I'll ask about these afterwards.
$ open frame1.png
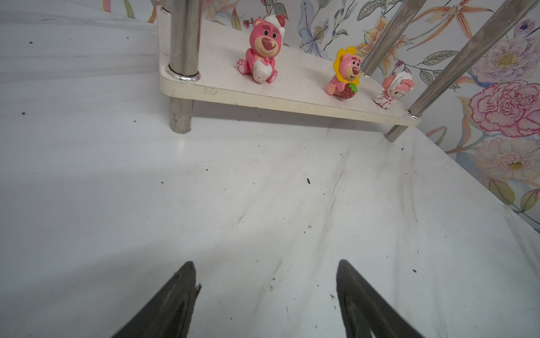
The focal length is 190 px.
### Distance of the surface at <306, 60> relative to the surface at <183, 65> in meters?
0.279

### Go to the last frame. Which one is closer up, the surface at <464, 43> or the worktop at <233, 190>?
worktop at <233, 190>

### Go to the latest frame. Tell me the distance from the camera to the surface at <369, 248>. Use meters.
0.219

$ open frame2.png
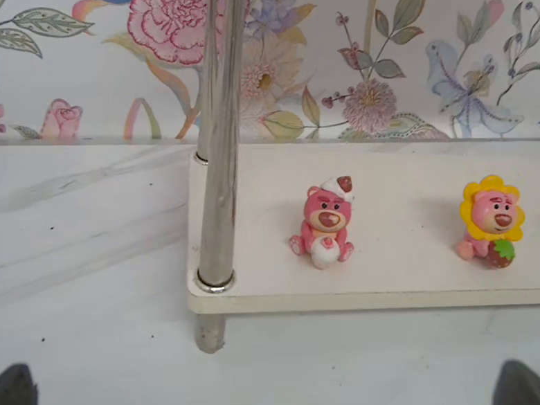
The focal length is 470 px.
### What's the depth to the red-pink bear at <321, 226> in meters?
0.366

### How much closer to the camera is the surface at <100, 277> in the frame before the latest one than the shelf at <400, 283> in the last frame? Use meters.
0.259

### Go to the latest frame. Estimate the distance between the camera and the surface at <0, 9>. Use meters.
0.531

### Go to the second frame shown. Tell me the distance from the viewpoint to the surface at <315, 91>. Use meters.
0.688

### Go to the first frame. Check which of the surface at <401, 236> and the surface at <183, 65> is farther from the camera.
surface at <401, 236>

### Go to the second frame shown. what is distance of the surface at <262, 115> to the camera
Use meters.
0.685

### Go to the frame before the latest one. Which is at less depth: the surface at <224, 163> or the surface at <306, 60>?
surface at <224, 163>

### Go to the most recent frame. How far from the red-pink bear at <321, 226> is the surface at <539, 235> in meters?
0.231

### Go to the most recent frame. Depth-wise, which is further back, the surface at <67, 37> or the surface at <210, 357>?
surface at <67, 37>

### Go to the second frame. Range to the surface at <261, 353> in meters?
0.397

